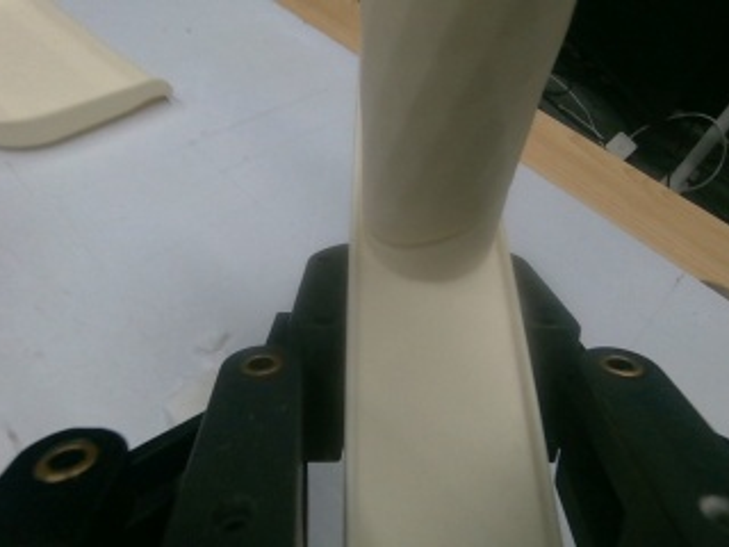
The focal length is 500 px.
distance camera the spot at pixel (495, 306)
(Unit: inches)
Roughly 3in
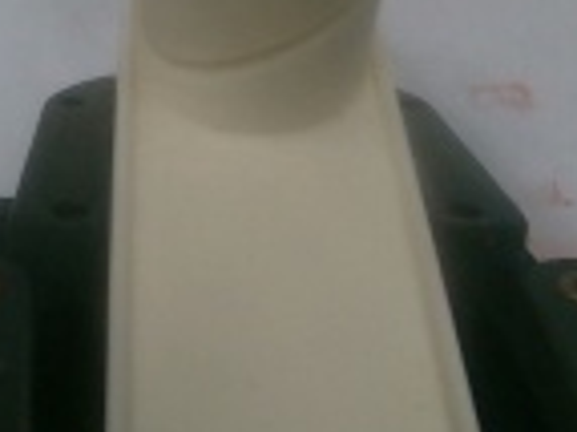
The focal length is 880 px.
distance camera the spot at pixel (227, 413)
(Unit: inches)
Roughly 3in
